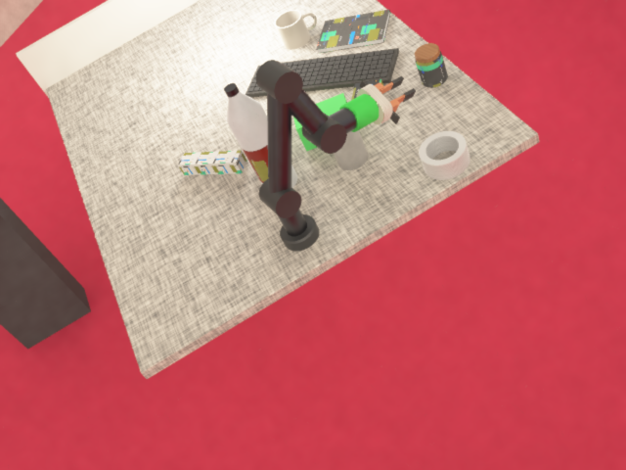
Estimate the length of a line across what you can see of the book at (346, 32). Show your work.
Actual span ~ 20.3 cm
Edge pixels: (320, 37), (387, 25)
Apparent span = sqrt((387 - 320)**2 + (37 - 25)**2) = 68 px
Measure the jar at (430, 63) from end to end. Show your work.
Actual span ~ 10.9 cm
Edge pixels: (424, 44), (437, 86)
Apparent span = sqrt((437 - 424)**2 + (86 - 44)**2) = 44 px
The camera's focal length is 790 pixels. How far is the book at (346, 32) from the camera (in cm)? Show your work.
Depth = focal length * actual span / apparent span = 790 * 20.3 / 68 = 235.8 cm
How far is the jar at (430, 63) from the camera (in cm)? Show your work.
Depth = focal length * actual span / apparent span = 790 * 10.9 / 44 = 195.7 cm
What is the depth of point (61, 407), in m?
2.60
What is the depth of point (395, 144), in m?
1.91
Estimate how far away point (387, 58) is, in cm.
211.8
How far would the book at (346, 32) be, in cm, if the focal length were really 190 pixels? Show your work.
Depth = focal length * actual span / apparent span = 190 * 20.3 / 68 = 56.7 cm
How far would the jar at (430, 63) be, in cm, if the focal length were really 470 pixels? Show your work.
Depth = focal length * actual span / apparent span = 470 * 10.9 / 44 = 116.4 cm
